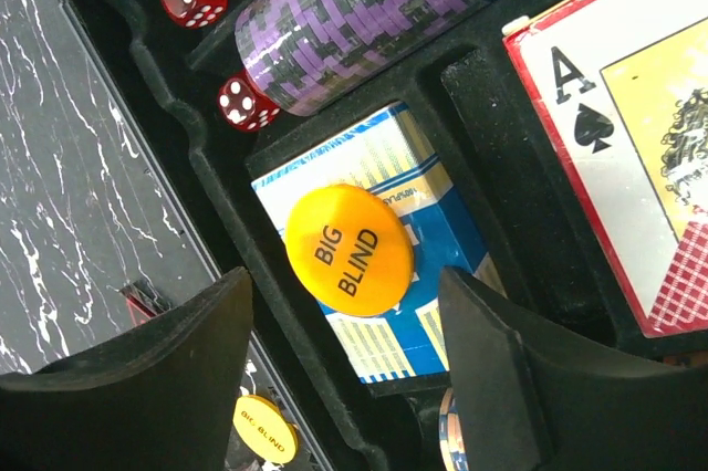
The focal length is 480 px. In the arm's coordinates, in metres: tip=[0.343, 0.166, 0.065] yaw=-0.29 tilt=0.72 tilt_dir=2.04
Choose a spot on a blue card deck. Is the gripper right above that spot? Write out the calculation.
Blue card deck: at (441, 237)
Where the gripper would land: (367, 258)
Gap right in the image ~ 0.024 m
Gap up in the image ~ 0.011 m
Image right, in the arm's axes = (cos(yaw), sin(yaw)) = (cos(-0.29), sin(-0.29)) = (0.958, -0.286)
Image up, in the arm's axes = (-sin(yaw), cos(yaw)) = (0.286, 0.958)
Move = gap right * image right + gap up * image up = 0.024 * (0.958, -0.286) + 0.011 * (0.286, 0.958) = (0.026, 0.004) m
Target = tip + move = (0.343, 0.166) + (0.026, 0.004) = (0.369, 0.170) m
Distance to move = sqrt(0.026**2 + 0.004**2) = 0.026 m
Lined up (within 0.02 m)? 0.026 >= 0.02, so no
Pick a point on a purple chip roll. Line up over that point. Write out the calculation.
Purple chip roll: at (358, 16)
Where the gripper would land: (367, 258)
Gap right in the image ~ 0.003 m
Gap up in the image ~ 0.075 m
Image right, in the arm's axes = (cos(yaw), sin(yaw)) = (cos(-0.29), sin(-0.29)) = (0.958, -0.286)
Image up, in the arm's axes = (-sin(yaw), cos(yaw)) = (0.286, 0.958)
Move = gap right * image right + gap up * image up = 0.003 * (0.958, -0.286) + 0.075 * (0.286, 0.958) = (0.024, 0.071) m
Target = tip + move = (0.343, 0.166) + (0.024, 0.071) = (0.367, 0.237) m
Distance to move = sqrt(0.024**2 + 0.071**2) = 0.075 m
Already lined up (within 0.02 m)? 0.075 >= 0.02, so no
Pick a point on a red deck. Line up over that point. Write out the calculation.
Red deck: at (691, 143)
Where the gripper would land: (367, 258)
Gap right in the image ~ 0.082 m
Gap up in the image ~ 0.047 m
Image right, in the arm's axes = (cos(yaw), sin(yaw)) = (cos(-0.29), sin(-0.29)) = (0.958, -0.286)
Image up, in the arm's axes = (-sin(yaw), cos(yaw)) = (0.286, 0.958)
Move = gap right * image right + gap up * image up = 0.082 * (0.958, -0.286) + 0.047 * (0.286, 0.958) = (0.092, 0.022) m
Target = tip + move = (0.343, 0.166) + (0.092, 0.022) = (0.435, 0.188) m
Distance to move = sqrt(0.092**2 + 0.022**2) = 0.095 m
Already lined up (within 0.02 m)? 0.095 >= 0.02, so no
